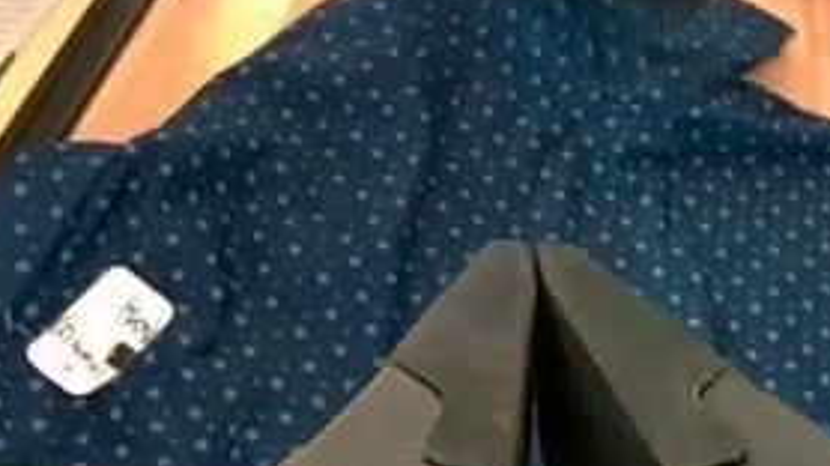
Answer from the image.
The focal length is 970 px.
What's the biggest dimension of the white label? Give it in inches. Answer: 2.0
